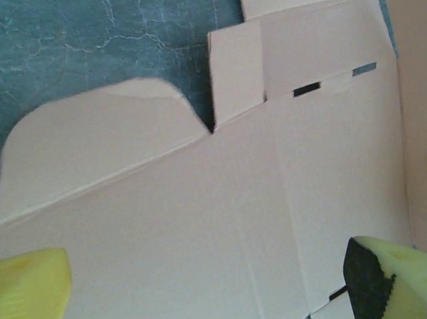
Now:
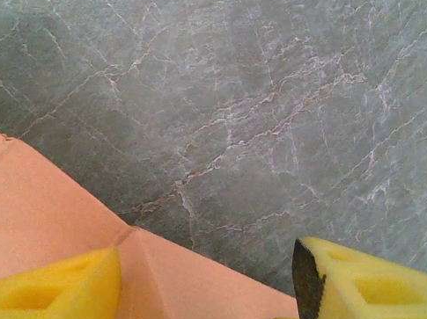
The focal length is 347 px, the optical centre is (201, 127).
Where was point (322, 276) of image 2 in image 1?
on the gripper
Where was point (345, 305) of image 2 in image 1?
on the gripper
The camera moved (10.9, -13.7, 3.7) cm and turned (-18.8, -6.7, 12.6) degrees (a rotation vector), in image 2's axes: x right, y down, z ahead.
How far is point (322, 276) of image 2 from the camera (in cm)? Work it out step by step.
Same point in image 1: it moves with the camera, so can't triangulate
Depth ≈ 7.1 cm
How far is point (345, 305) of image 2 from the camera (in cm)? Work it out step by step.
Same point in image 1: it moves with the camera, so can't triangulate
Depth ≈ 6.0 cm
